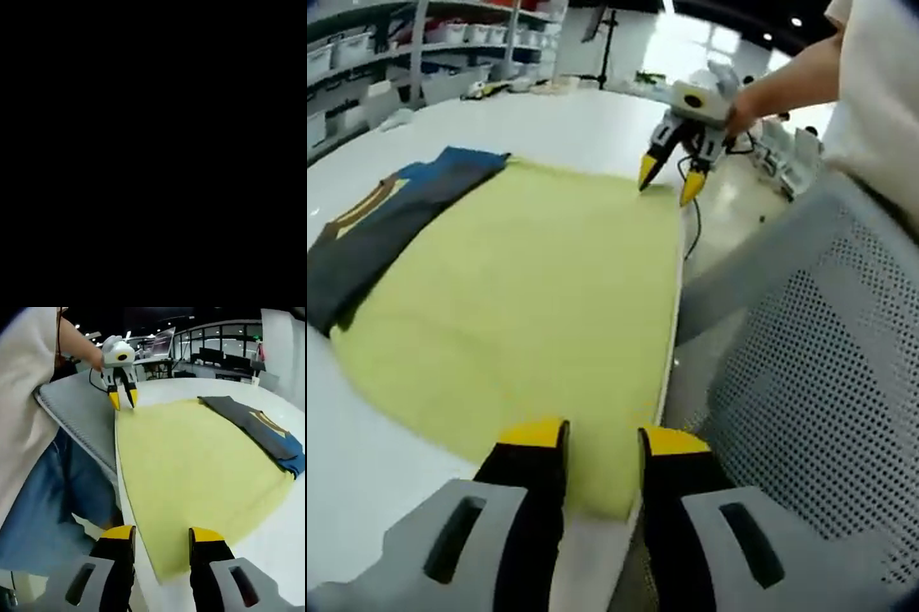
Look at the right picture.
[request] Estimate how far from the lens the point at (628, 483) is. In centimeters, please.
[reply] I'd say 12.4 cm.
[request] Estimate how far from the lens the yellow template sheet near (533, 306) is. In centimeters, please.
[reply] I'd say 18.7 cm.
[request] Estimate how far from the lens the point at (735, 177) is. In centimeters, please.
[reply] I'd say 324.4 cm.
[request] Estimate how far from the lens the point at (750, 354) is. In centimeters, please.
[reply] I'd say 14.3 cm.
